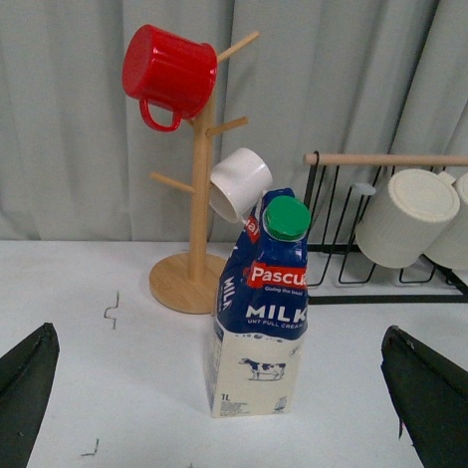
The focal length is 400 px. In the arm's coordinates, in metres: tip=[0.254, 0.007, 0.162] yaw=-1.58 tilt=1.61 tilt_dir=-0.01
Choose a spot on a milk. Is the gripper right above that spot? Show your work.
Milk: at (261, 330)
Going straight down, the gripper lands: below the image
Gap right in the image ≈ 0.060 m
Gap up in the image ≈ 0.152 m
Image right, in the arm's axes = (cos(yaw), sin(yaw)) = (cos(-1.58), sin(-1.58)) = (-0.009, -1.000)
Image up, in the arm's axes = (-sin(yaw), cos(yaw)) = (1.000, -0.009)
Move = gap right * image right + gap up * image up = 0.060 * (-0.009, -1.000) + 0.152 * (1.000, -0.009) = (0.151, -0.061) m
New position = tip + move = (0.254, 0.007) + (0.151, -0.061) = (0.405, -0.054) m
Length of the move = sqrt(0.151^2 + (-0.061)^2) = 0.163 m
Lined up (within 0.02 m)? 0.163 >= 0.02, so no
